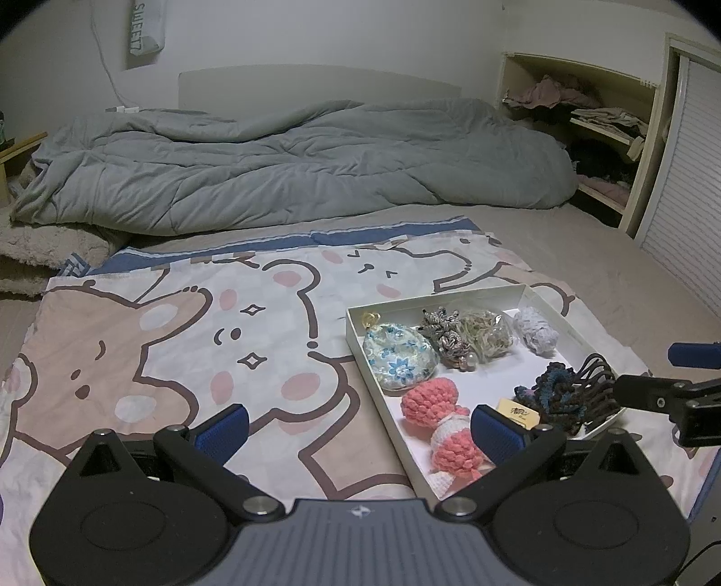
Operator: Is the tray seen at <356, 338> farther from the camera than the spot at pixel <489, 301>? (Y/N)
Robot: N
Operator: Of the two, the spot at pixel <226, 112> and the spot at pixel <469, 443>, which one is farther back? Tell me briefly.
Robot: Looks like the spot at pixel <226, 112>.
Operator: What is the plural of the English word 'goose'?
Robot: Geese
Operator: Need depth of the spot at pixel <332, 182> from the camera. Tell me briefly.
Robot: About 78.2 centimetres.
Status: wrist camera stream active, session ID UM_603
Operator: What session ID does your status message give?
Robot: UM_603
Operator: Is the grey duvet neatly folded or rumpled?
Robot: The grey duvet is rumpled.
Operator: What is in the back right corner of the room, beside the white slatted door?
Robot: It is a set of shelves with piles of fabric or clothes on them.
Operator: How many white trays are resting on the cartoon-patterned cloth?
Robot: Just one
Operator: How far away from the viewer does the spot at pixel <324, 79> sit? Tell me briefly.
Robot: Approximately 100.1 centimetres.
